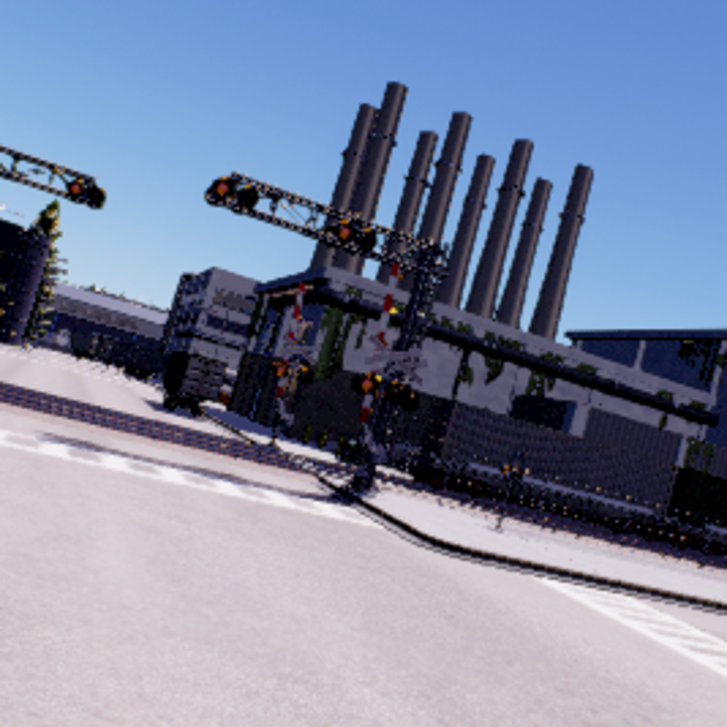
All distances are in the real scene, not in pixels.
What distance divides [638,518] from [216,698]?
36203 millimetres

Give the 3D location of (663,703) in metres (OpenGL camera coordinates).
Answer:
(4.05, -4.57, -11.35)

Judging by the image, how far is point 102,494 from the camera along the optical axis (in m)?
16.7

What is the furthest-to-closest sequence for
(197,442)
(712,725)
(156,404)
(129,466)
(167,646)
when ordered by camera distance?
(156,404) > (197,442) > (129,466) > (712,725) > (167,646)

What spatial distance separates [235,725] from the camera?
23.3 feet

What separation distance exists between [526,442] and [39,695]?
33.4 m

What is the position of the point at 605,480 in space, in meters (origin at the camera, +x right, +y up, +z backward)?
(11.51, -5.55, -39.96)

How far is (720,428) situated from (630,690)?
54712 mm

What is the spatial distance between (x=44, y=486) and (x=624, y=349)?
6603cm

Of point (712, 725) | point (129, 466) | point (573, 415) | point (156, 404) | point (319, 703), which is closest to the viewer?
point (319, 703)

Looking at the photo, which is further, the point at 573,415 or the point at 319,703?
the point at 573,415

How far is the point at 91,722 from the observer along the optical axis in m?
6.50

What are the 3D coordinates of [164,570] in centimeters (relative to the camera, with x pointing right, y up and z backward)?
(-257, -276, -1183)

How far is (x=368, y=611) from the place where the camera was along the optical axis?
1247 cm

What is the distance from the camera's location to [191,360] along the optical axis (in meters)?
51.3

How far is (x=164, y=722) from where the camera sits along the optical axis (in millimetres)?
6816

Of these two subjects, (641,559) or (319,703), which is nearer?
(319,703)

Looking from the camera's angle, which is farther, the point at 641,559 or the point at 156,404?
the point at 156,404

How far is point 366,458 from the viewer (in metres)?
28.6

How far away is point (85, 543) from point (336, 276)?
41.7 m

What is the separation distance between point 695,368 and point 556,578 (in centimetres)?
4964

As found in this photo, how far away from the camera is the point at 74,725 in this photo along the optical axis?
6392mm

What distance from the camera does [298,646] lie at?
9784 mm
